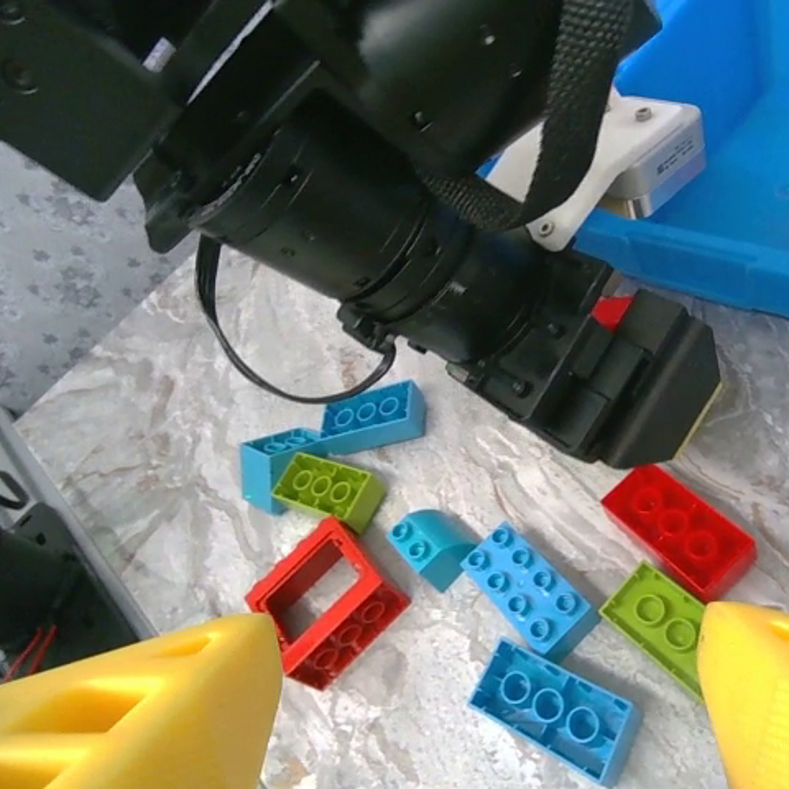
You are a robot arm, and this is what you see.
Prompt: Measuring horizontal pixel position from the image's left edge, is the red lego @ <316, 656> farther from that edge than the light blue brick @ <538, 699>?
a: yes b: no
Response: b

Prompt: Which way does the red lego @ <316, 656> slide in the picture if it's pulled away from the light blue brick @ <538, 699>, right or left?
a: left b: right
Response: a

